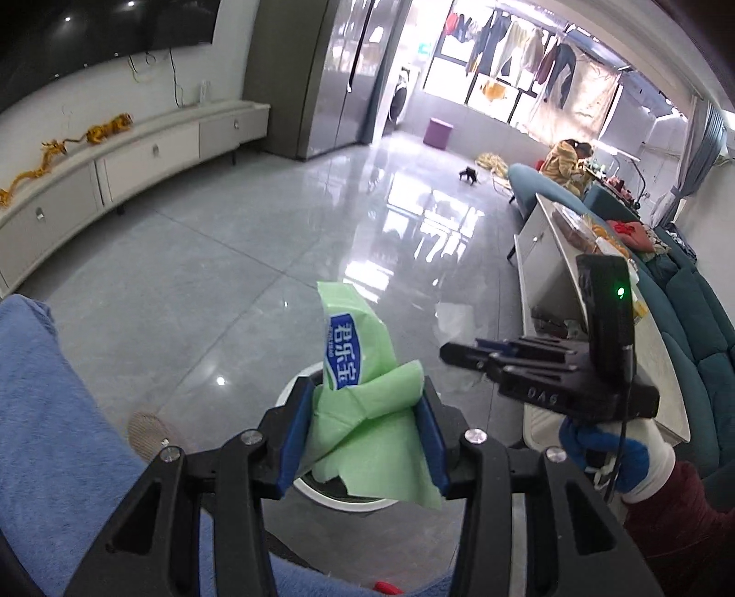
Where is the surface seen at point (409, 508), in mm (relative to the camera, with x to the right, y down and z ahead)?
(104, 456, 522)

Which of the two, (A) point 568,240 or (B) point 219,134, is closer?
(A) point 568,240

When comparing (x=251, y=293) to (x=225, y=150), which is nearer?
(x=251, y=293)

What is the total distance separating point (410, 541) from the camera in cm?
46.4

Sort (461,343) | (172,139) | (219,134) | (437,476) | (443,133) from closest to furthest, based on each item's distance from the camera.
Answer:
(437,476), (461,343), (172,139), (219,134), (443,133)

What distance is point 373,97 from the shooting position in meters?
1.945

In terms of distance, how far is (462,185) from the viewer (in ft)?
7.061

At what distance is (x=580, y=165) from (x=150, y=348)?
3.904 m

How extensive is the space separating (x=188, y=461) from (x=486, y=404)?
2.767 feet

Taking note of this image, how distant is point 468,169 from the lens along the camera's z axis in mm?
2214

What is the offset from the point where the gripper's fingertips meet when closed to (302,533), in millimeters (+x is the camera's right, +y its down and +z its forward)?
(-126, 431, 307)

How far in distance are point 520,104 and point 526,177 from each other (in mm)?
2077

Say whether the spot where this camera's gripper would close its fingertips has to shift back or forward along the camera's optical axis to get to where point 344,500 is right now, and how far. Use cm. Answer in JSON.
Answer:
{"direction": "forward", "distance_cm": 18.6}

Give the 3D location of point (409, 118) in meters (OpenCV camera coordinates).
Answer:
(0.609, -2.558, 3.134)

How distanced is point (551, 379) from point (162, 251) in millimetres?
1168

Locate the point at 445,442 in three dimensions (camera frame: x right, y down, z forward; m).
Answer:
(0.024, 0.039, 0.073)

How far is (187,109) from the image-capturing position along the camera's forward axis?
106.1 cm

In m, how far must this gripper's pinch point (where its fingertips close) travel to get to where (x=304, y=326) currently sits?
0.693

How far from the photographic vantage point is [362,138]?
7.313 ft

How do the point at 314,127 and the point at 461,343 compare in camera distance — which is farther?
the point at 314,127

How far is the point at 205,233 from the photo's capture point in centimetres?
97.9

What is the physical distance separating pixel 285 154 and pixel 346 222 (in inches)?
34.24

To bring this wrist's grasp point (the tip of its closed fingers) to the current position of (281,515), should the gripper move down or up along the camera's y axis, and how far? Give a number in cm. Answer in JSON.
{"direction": "down", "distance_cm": 39.5}

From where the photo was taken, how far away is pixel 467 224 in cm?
157.8

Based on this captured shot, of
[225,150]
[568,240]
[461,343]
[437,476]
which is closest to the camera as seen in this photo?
[437,476]

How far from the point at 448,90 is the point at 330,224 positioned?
3.234 m

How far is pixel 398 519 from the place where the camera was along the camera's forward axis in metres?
0.499
